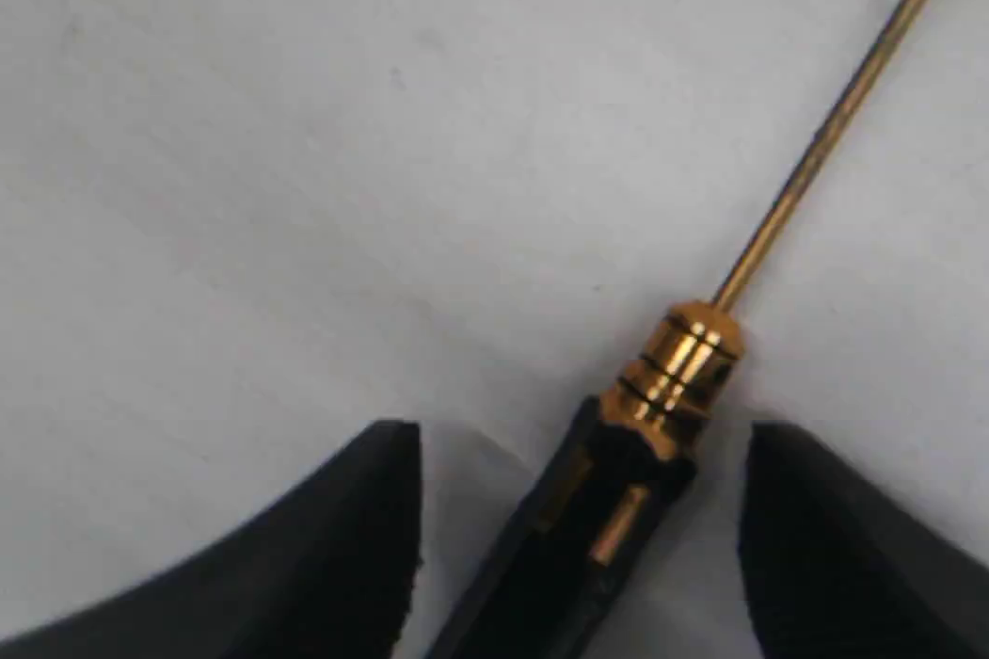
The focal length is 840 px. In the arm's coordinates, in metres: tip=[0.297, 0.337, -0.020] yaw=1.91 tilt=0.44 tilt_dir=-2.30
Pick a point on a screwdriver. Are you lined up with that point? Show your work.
Screwdriver: at (667, 379)
Where the gripper would land: (585, 485)
Gap right in the picture ~ 0.013 m
Gap up in the picture ~ 0.017 m
Picture right, in the arm's axes = (cos(yaw), sin(yaw)) = (cos(1.91), sin(1.91)) = (-0.333, 0.943)
Picture up, in the arm's axes = (-sin(yaw), cos(yaw)) = (-0.943, -0.333)
Move = gap right * picture right + gap up * picture up = 0.013 * (-0.333, 0.943) + 0.017 * (-0.943, -0.333) = (-0.020, 0.007) m
Goal = tip + move = (0.297, 0.337) + (-0.020, 0.007) = (0.277, 0.344) m
Length of the move = sqrt((-0.020)**2 + 0.007**2) = 0.021 m
Lined up (within 0.02 m)? 0.021 >= 0.02, so no
